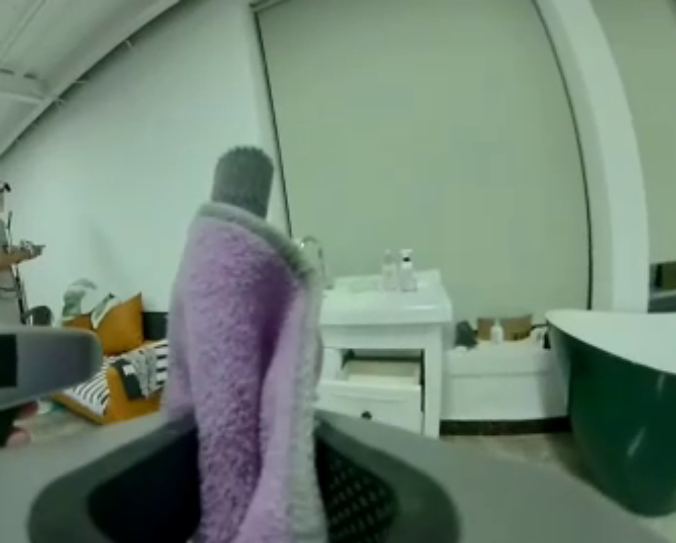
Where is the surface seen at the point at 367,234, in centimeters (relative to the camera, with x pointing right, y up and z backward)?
(15.6, 19.3, -162.6)

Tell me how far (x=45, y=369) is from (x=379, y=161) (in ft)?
5.33

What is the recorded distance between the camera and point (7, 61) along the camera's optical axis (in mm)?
1201

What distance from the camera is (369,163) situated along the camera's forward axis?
1563 mm

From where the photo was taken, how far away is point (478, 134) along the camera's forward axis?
4.705ft

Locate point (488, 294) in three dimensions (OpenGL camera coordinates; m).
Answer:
(0.760, -0.119, -1.549)

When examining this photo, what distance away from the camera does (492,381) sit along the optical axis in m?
1.40

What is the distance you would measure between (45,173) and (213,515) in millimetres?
3539

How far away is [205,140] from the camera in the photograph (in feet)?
5.11

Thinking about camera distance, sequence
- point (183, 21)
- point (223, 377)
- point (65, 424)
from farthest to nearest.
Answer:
1. point (183, 21)
2. point (65, 424)
3. point (223, 377)

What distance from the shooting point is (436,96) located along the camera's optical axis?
1439 millimetres

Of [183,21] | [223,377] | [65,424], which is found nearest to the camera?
[223,377]

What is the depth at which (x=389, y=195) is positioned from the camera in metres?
1.57

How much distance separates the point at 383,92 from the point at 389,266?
0.91 metres

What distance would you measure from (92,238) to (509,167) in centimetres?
283.9

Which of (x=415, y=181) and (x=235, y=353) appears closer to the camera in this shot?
(x=235, y=353)

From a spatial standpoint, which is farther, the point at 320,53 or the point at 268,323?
the point at 320,53

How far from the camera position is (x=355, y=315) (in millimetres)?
981

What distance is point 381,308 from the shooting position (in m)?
0.97

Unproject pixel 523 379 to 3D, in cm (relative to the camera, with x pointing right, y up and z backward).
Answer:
(87.1, -49.3, -136.4)

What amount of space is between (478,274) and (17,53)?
3583 mm

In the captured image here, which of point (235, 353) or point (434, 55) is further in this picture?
point (434, 55)

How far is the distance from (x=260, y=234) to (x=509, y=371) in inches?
62.51
